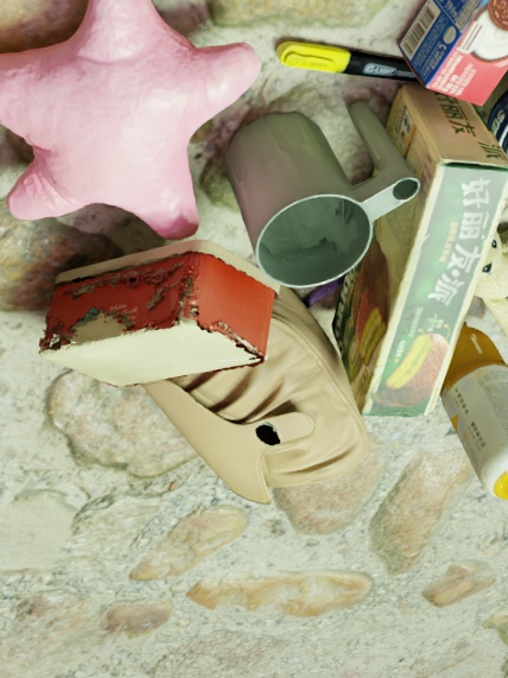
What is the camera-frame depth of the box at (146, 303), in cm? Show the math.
Edge pixels: (43, 331), (280, 290)
Physical size across the line of sight ≈ 17.1 cm
Apparent size = √((280 − 43)² + (331 − 290)²) = 241 px
Focal length ≈ 1090 px
Depth = focal length × physical size ÷ apparent size = 1090 × 17.1 ÷ 241 = 77.3 cm
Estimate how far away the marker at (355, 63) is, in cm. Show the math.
Edge pixels: (276, 51), (412, 70)
Physical size across the line of sight ≈ 9.7 cm
Apparent size = √((412 − 276)² + (70 − 51)²) = 137 px
Depth = focal length × physical size ÷ apparent size = 1090 × 9.7 ÷ 137 = 77.2 cm
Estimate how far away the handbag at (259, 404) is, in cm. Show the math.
Edge pixels: (271, 316), (367, 452)
Physical size across the line of sight ≈ 13.8 cm
Apparent size = √((367 − 271)² + (452 − 316)²) = 166 px
Depth = focal length × physical size ÷ apparent size = 1090 × 13.8 ÷ 166 = 90.6 cm
